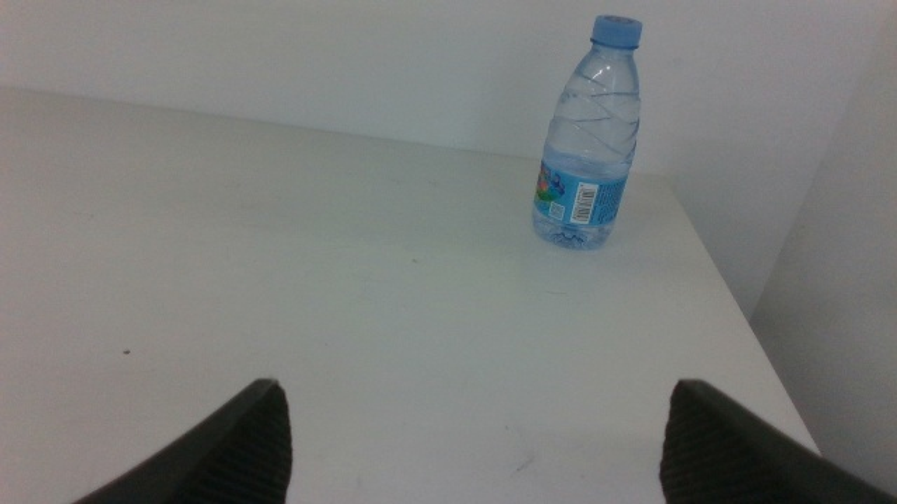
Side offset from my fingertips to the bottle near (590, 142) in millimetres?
92 to the right
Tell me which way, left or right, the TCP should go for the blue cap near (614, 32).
right
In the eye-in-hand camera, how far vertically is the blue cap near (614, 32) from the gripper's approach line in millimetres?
60 up
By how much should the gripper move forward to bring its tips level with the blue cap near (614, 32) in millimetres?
345
